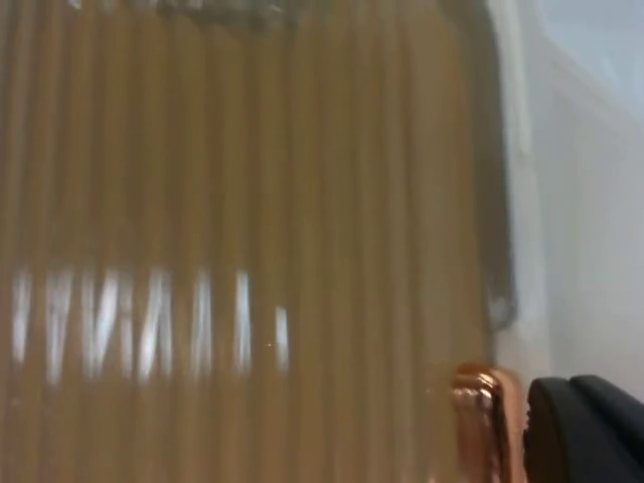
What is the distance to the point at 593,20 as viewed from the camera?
285 millimetres

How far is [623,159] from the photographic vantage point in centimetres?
26.8

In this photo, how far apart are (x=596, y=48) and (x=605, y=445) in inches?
8.90

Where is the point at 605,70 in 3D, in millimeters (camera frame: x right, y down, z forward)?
(125, -81, 279)

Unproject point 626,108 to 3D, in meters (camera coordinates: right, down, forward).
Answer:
(0.130, -0.063, 0.270)

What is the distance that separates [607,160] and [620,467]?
0.624ft

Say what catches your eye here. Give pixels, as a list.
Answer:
- ribbed lid (252, 253)

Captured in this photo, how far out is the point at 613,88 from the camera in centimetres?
27.5

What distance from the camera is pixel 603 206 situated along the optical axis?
257mm

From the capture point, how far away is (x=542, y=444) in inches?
4.65

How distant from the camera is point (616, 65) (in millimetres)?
276

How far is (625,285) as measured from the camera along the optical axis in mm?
249

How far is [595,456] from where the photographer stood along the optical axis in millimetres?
110
